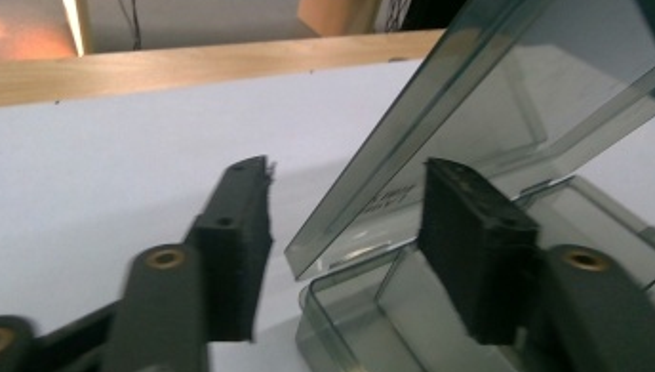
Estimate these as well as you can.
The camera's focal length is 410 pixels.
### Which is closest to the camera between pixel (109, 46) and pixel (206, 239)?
Pixel (206, 239).

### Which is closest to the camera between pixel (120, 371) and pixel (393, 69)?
Pixel (120, 371).

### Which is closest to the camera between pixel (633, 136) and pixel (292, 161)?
Pixel (292, 161).

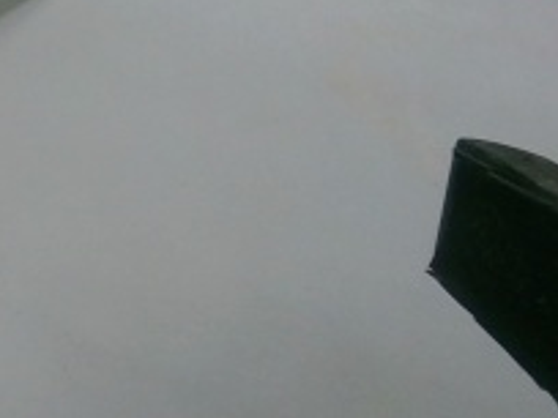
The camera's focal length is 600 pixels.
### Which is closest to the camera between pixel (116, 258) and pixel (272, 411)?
Pixel (272, 411).

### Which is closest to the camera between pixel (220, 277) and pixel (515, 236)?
Pixel (515, 236).

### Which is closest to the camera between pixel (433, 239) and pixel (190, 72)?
Pixel (433, 239).

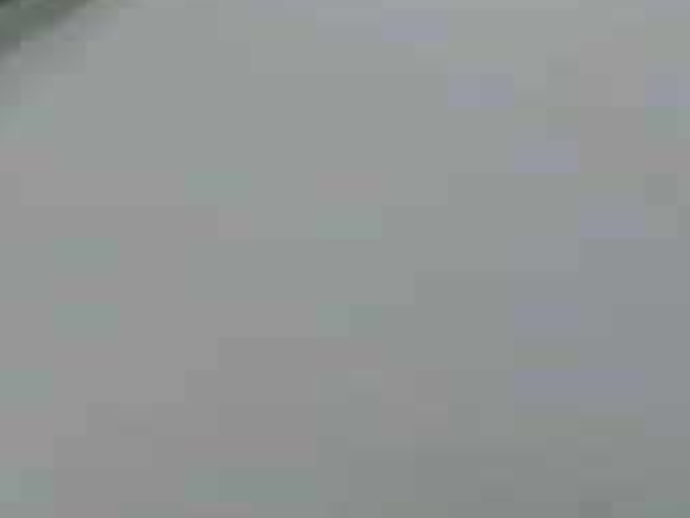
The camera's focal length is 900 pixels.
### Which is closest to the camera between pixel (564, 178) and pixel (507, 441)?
Pixel (507, 441).

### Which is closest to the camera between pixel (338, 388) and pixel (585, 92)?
Pixel (338, 388).

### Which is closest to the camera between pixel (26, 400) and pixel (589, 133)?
Pixel (26, 400).

